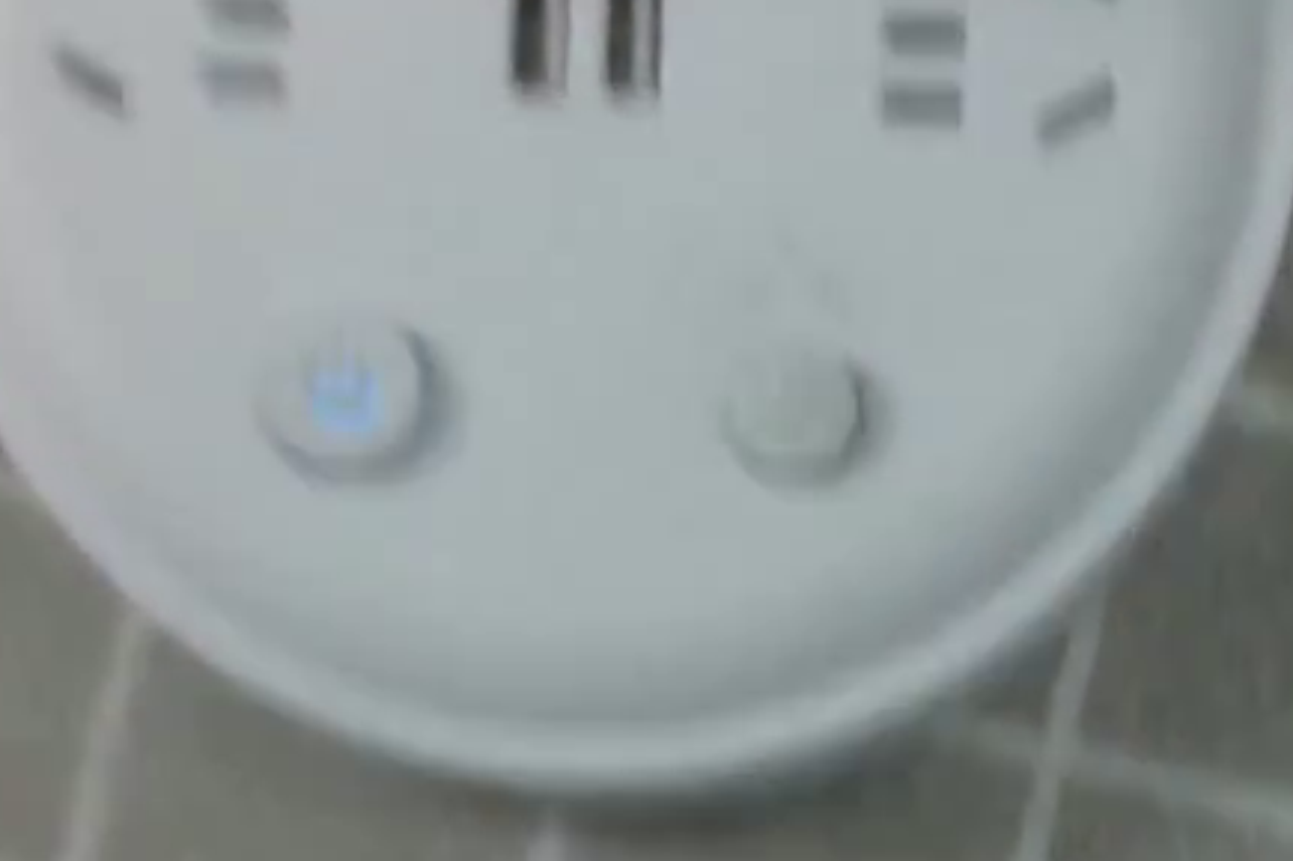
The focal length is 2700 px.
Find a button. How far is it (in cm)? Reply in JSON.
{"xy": [344, 397], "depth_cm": 24.8}
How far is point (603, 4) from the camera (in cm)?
25.2
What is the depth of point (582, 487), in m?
0.250
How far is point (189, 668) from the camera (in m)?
0.281
